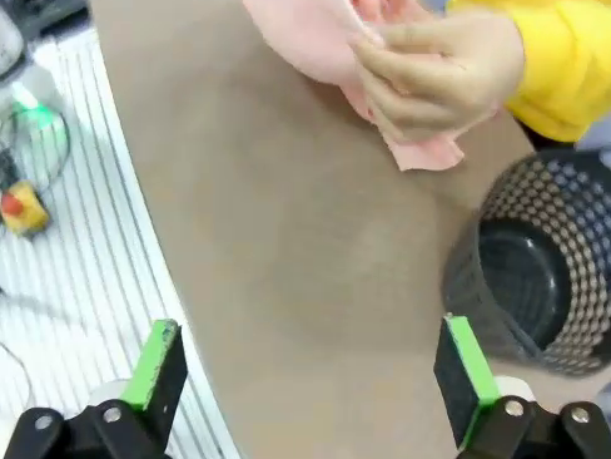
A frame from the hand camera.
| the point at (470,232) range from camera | 48.1 cm |
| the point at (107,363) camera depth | 70.5 cm |
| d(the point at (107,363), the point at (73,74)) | 62.7 cm |
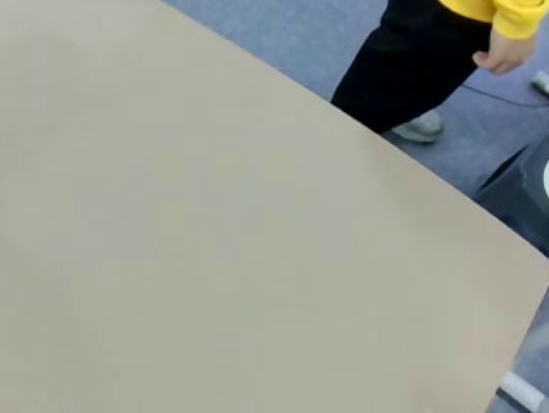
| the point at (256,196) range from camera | 72.1 cm |
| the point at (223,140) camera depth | 74.5 cm |
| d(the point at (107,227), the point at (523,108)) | 170.7 cm |
